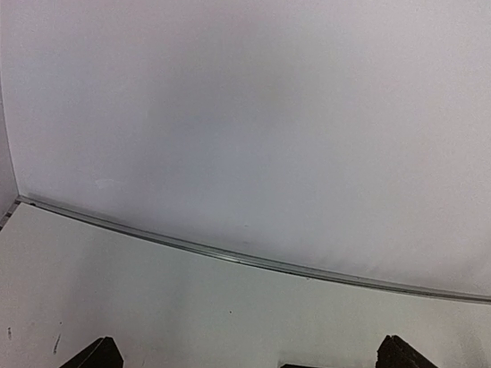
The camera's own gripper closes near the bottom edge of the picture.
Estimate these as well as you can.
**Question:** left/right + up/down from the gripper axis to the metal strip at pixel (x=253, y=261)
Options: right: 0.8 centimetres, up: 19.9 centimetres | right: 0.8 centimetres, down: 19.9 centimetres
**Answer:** right: 0.8 centimetres, down: 19.9 centimetres

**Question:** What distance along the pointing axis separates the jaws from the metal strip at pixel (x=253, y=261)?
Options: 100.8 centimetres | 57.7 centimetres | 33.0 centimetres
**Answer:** 33.0 centimetres

